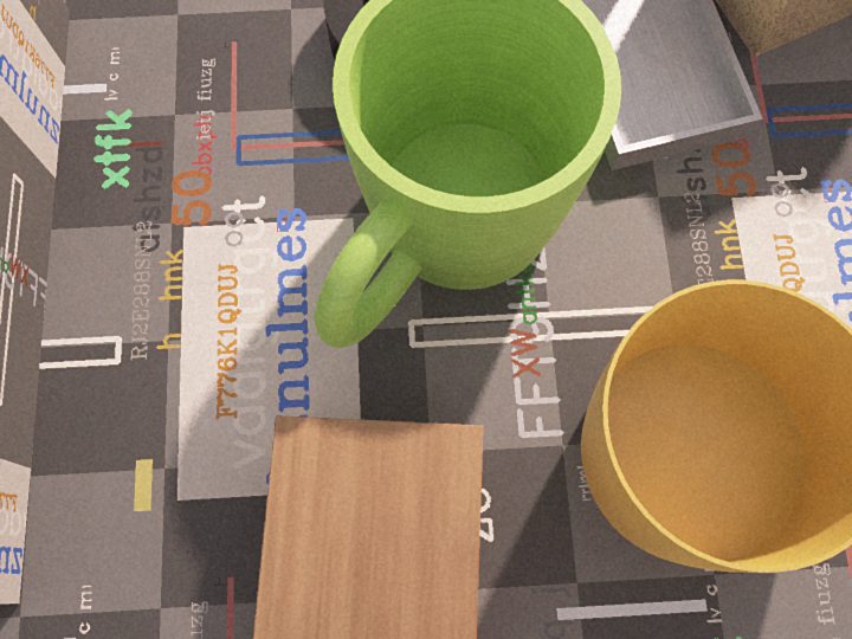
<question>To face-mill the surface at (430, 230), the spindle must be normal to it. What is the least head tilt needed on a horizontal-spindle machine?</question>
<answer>3 degrees</answer>
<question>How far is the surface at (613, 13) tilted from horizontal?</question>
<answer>0 degrees</answer>
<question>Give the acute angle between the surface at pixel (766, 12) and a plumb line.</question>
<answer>0 degrees</answer>
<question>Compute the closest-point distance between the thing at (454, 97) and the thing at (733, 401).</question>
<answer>0.034 m</answer>
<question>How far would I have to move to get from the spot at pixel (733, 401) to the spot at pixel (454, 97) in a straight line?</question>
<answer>0.128 m</answer>
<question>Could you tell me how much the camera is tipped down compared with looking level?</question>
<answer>73 degrees</answer>
